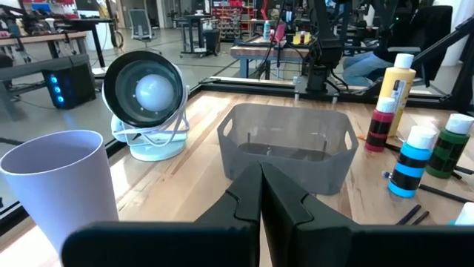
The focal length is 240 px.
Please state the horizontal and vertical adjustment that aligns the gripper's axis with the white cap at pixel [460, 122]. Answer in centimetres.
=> Right by 30.8 centimeters, then down by 4.3 centimeters.
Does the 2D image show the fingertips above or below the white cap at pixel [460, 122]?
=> Below.
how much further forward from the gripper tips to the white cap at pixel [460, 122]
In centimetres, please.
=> ~23.2 centimeters.
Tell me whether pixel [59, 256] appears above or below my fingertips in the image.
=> Below.
